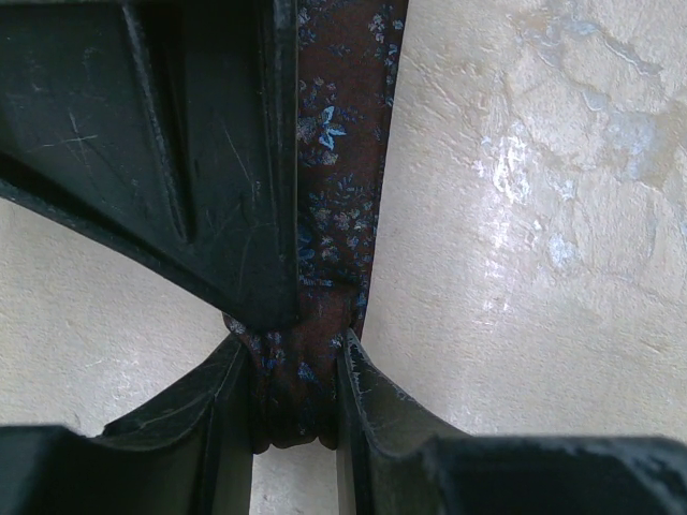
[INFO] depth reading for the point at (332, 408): 5.1 inches
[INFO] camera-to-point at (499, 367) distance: 6.3 inches
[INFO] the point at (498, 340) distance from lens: 6.3 inches
